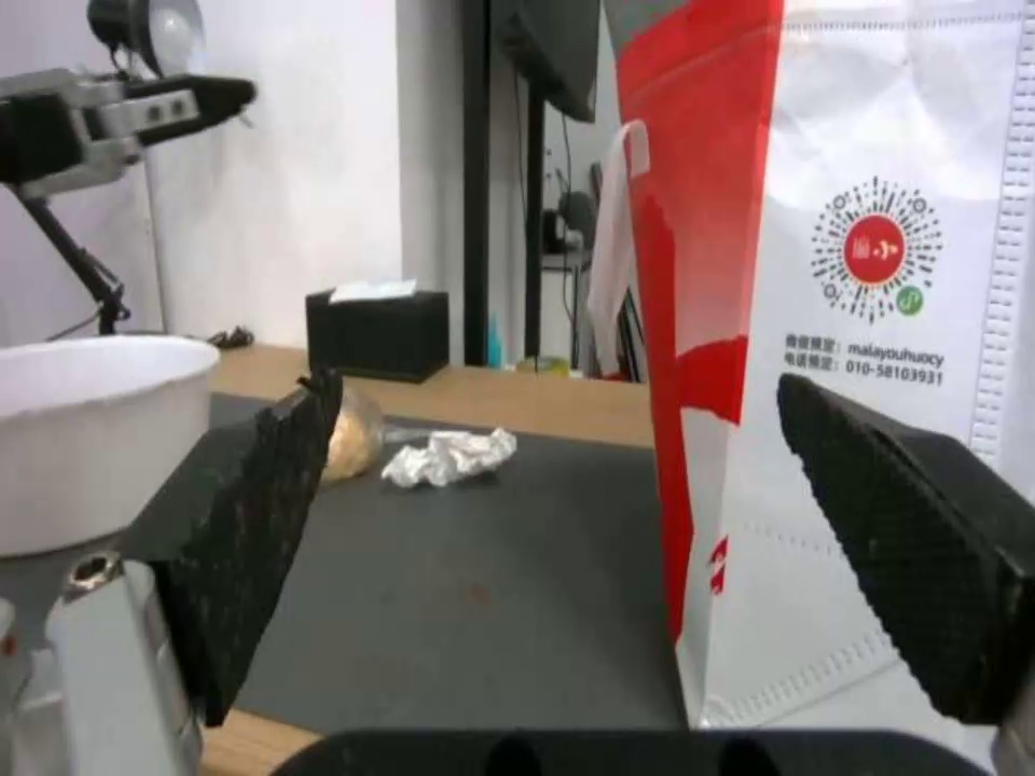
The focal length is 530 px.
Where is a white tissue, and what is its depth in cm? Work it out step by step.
Position in the image: (454, 456)
Endpoints: (392, 461), (510, 456)
Size in the image = √((510 − 392)² + (461 − 456)²) = 118 px
Real size ≈ 11.9 cm
Distance from the camera = focal length × real size ÷ size in the image = 530 × 11.9 ÷ 118 = 53.4 cm
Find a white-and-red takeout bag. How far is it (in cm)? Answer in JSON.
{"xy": [825, 168], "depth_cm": 21.1}
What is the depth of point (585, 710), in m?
0.297
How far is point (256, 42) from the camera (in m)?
0.952
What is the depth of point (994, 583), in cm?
7.0
